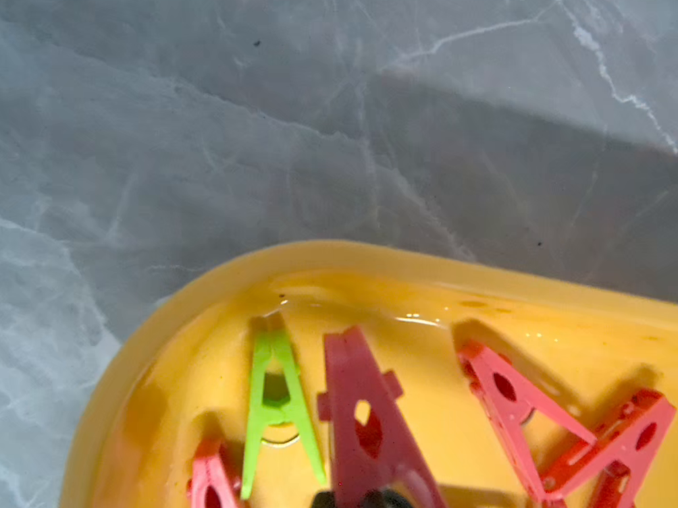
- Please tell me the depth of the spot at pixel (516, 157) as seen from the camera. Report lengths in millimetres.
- around 165 mm
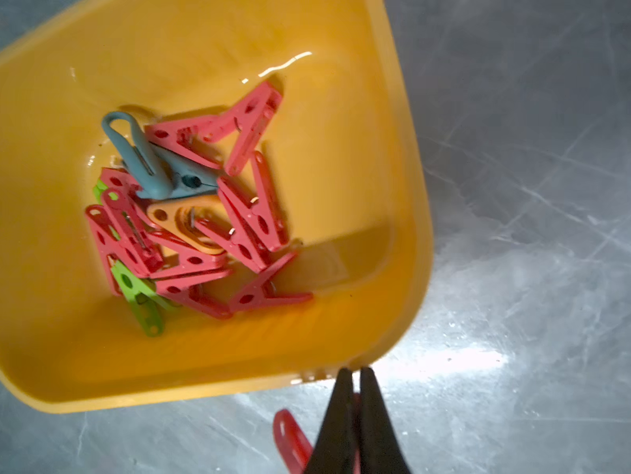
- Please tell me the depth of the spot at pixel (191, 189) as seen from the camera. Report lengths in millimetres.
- around 177 mm
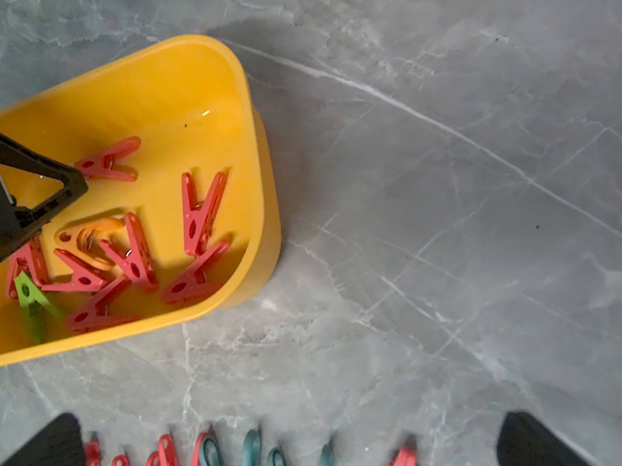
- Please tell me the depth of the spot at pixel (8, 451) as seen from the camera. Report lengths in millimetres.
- around 303 mm
